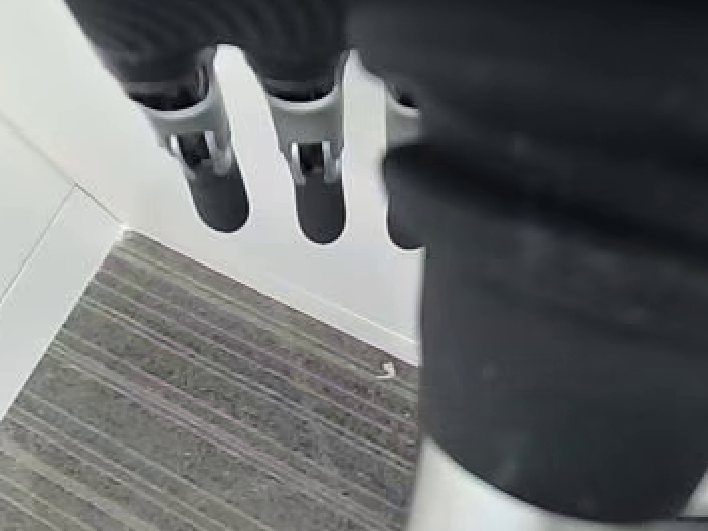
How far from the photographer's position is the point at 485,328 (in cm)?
6.1

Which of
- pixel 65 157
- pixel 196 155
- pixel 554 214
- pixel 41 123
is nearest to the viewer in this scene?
pixel 554 214

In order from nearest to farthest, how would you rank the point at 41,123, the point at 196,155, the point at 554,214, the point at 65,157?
the point at 554,214 < the point at 196,155 < the point at 41,123 < the point at 65,157

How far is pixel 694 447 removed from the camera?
0.186 ft

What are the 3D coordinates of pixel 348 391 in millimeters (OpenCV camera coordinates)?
(-5, 128, 612)

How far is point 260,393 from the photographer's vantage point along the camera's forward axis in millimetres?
622

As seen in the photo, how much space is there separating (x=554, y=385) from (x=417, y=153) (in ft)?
0.088

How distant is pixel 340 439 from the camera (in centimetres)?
59.3

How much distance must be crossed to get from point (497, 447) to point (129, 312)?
0.670 metres

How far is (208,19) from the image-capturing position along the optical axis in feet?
0.300

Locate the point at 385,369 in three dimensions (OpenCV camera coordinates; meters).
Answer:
(0.032, 0.105, 0.609)

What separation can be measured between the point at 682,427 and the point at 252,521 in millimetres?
589

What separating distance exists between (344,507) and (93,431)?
274mm

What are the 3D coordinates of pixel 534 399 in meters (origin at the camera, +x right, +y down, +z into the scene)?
(0.018, 0.013, 0.059)

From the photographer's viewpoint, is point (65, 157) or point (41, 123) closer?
point (41, 123)

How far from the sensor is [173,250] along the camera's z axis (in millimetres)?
694

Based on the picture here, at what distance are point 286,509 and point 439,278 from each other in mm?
570

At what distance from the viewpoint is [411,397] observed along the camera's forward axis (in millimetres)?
594

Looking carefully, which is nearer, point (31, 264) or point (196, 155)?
point (196, 155)

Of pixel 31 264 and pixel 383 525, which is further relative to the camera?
pixel 31 264

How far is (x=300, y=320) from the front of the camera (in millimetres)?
643

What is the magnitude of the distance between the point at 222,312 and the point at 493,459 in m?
0.620

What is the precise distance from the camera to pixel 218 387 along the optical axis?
2.074 ft
